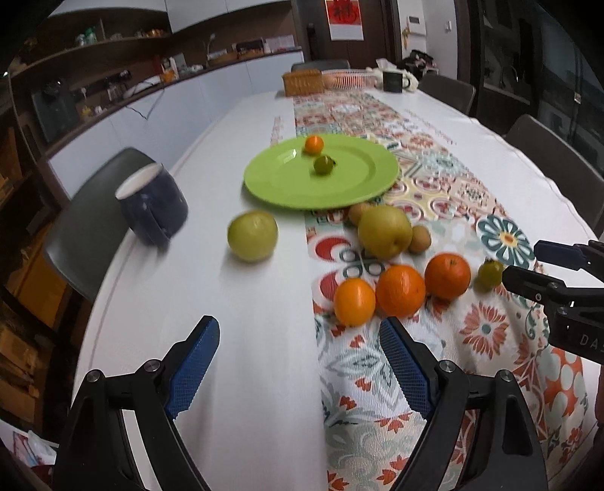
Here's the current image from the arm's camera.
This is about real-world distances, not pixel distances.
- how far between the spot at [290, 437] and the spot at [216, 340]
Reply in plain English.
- Roughly 3.5 inches.
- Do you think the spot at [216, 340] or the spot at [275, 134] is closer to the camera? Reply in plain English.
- The spot at [216, 340], it seems.
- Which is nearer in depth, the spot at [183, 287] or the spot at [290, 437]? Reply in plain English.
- Closer: the spot at [290, 437]
